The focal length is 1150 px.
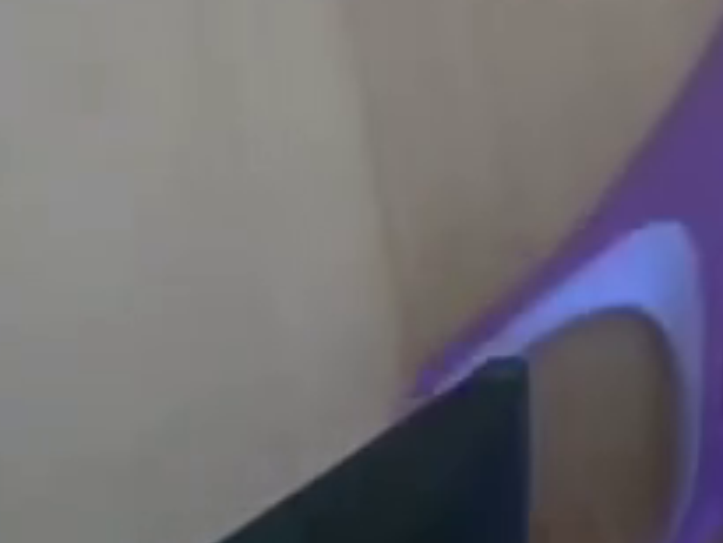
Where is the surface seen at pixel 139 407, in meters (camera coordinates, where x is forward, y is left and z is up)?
(0.129, 0.022, -0.014)

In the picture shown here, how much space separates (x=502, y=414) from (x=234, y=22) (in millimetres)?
58

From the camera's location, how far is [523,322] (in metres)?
0.118

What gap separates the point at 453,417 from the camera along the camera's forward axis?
0.306 feet

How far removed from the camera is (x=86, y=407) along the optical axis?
0.130 meters

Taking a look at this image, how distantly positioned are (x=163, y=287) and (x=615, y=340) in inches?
1.89

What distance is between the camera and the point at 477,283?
123mm

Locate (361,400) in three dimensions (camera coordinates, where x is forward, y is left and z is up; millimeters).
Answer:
(124, -1, -13)

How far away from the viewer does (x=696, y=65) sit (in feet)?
0.393

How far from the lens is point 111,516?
0.129 meters

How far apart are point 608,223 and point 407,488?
0.151 ft

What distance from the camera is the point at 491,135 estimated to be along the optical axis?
12.4cm

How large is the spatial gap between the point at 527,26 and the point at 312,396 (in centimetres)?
4.6

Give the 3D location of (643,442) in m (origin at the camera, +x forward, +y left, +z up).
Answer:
(0.118, -0.030, -0.018)

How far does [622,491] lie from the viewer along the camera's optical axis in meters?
0.118

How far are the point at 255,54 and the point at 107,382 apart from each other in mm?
38

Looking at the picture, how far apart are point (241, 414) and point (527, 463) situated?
37 millimetres

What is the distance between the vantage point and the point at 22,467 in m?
0.131
